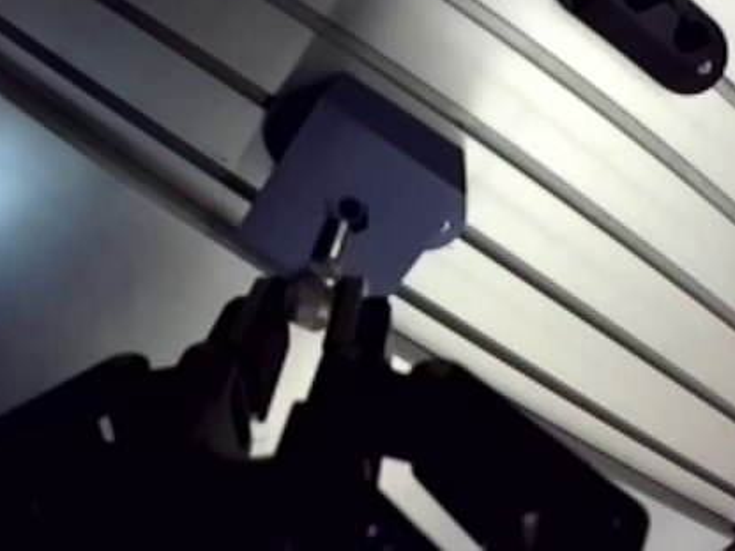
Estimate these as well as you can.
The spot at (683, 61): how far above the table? It's 3.1 centimetres up.
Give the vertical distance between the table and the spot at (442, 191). It's 7.0 centimetres up.
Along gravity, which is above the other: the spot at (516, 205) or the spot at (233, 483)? The spot at (233, 483) is higher.
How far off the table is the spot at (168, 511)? It's 28.0 centimetres up.
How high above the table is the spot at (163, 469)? It's 27.1 centimetres up.
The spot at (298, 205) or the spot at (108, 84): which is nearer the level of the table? It's the spot at (108, 84).
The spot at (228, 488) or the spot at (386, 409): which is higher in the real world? The spot at (228, 488) is higher.
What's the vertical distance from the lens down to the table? It's 34.2 centimetres up.
